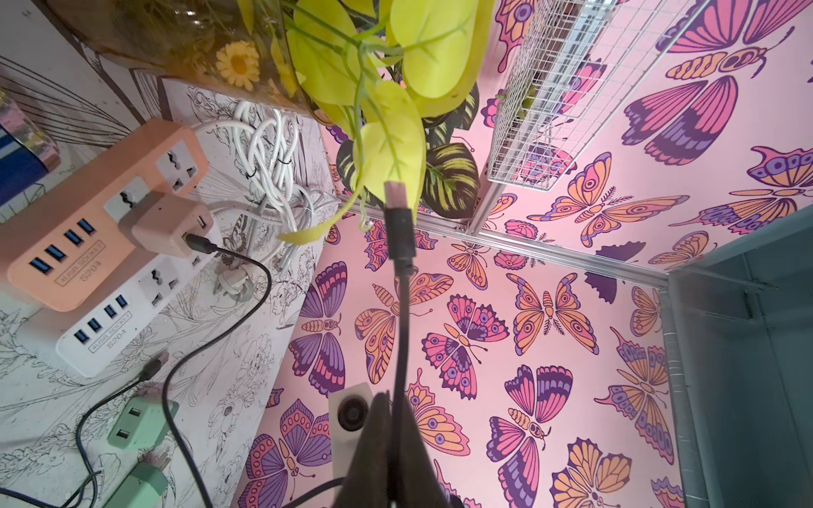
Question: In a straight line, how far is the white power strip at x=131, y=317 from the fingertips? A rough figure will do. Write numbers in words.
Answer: twenty-six centimetres

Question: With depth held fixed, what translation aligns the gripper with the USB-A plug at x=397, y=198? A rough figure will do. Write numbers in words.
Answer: zero centimetres to the right, six centimetres up

